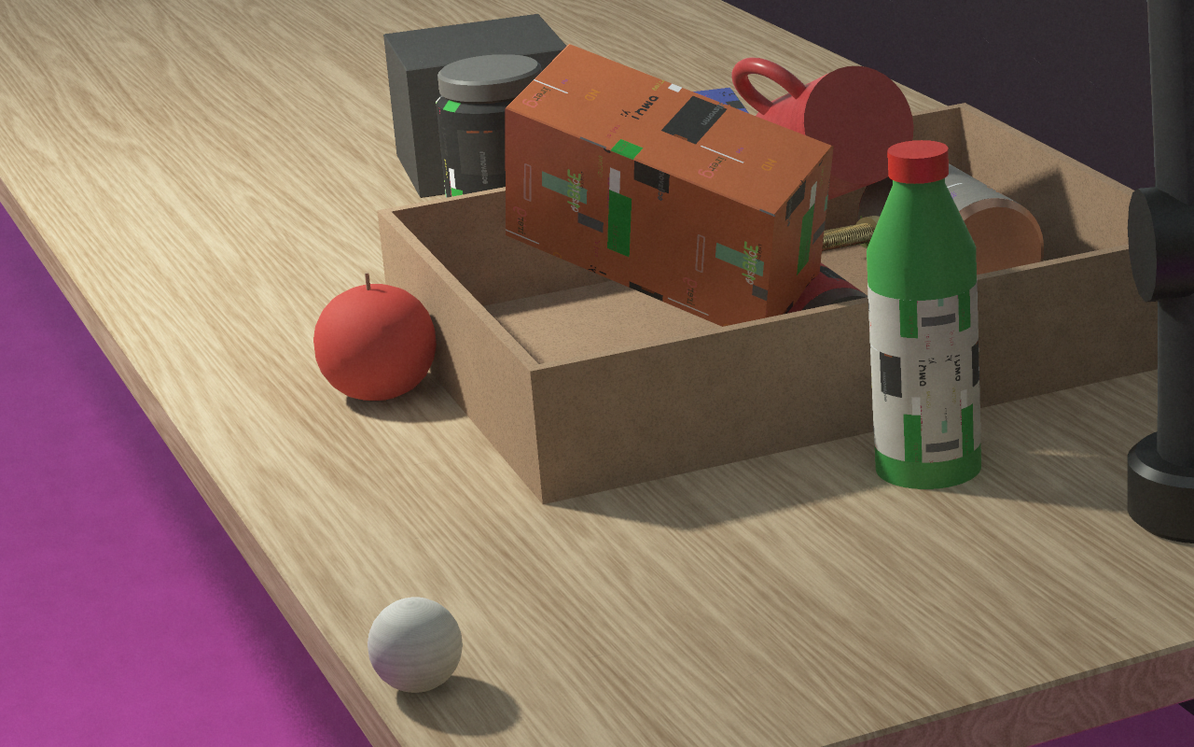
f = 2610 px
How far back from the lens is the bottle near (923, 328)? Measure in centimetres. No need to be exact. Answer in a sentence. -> It's 131 cm away.
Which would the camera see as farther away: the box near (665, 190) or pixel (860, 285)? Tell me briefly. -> pixel (860, 285)
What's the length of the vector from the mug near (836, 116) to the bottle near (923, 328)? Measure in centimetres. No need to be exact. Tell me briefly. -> Roughly 28 cm.
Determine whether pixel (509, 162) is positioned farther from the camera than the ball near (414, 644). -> Yep.
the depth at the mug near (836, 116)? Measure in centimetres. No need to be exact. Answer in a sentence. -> It's roughly 156 cm from the lens.
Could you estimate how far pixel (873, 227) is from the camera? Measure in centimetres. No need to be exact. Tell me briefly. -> Estimated at 155 cm.
